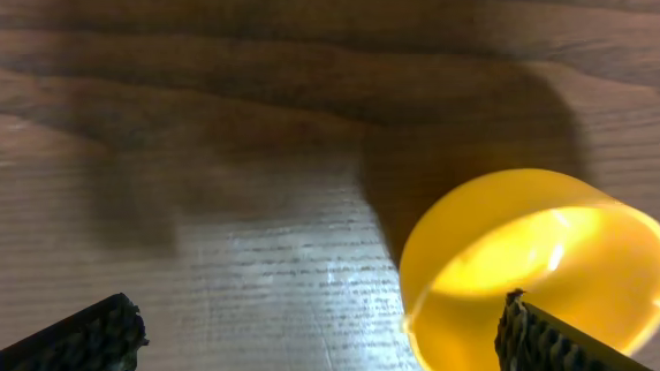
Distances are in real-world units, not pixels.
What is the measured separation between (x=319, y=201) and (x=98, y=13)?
0.257 feet

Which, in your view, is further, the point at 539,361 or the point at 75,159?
the point at 75,159

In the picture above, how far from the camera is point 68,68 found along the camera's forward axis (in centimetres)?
10.0

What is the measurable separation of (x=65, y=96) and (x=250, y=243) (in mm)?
67

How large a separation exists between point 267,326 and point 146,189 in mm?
60

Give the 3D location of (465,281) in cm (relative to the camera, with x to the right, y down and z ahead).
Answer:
(4.4, 3.1, 12.1)

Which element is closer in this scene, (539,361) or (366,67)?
(539,361)

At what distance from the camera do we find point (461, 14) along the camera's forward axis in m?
0.102

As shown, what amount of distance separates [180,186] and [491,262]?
10.0 centimetres

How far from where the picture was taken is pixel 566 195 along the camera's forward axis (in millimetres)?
86

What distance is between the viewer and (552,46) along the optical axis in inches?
4.15

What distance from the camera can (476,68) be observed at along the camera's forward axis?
10.6cm

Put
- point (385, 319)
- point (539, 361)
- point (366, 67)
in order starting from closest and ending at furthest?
point (539, 361) < point (366, 67) < point (385, 319)

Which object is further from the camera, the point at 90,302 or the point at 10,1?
the point at 90,302

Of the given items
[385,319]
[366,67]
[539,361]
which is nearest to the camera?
[539,361]

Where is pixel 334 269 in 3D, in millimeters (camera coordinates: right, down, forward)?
(1, 27, 121)

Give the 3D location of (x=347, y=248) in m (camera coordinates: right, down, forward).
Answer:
(0.005, 0.020, 0.120)

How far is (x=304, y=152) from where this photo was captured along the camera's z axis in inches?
4.34

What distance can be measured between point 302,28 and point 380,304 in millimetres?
90

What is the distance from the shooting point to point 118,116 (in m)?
0.104

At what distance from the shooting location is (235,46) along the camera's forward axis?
0.101 metres

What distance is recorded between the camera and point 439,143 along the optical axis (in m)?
0.111

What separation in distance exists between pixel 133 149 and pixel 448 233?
0.297ft
